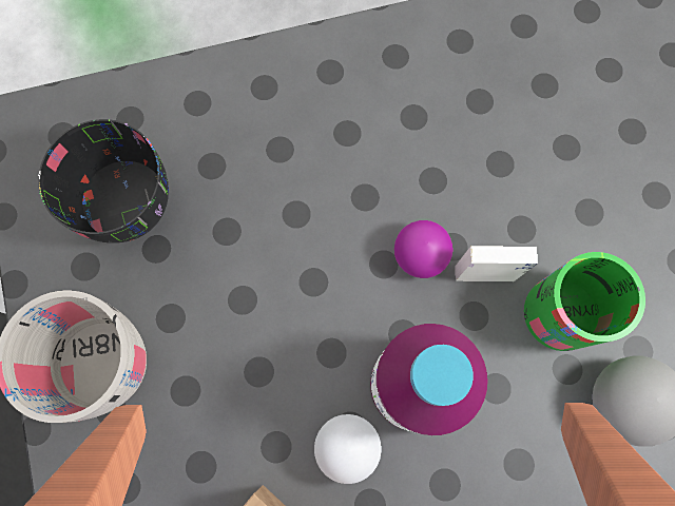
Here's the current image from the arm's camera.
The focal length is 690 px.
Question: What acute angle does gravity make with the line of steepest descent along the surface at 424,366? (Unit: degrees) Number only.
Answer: 90

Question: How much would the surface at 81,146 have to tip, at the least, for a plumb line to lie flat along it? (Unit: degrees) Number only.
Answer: 6

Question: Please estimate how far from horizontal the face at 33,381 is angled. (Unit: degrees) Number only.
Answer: 84

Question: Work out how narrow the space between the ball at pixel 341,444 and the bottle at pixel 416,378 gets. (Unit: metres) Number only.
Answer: 0.01

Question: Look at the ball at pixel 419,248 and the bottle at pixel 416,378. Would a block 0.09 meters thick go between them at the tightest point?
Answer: No

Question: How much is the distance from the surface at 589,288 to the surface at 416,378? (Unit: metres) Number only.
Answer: 0.19

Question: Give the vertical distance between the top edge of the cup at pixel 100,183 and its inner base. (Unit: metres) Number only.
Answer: 0.05

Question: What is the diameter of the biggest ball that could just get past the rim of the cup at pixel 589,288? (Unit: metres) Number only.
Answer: 0.05

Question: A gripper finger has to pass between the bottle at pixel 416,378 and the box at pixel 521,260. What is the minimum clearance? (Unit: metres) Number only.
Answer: 0.05

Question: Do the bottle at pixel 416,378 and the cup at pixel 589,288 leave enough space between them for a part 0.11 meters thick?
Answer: No

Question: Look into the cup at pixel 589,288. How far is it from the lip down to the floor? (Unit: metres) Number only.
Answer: 0.07

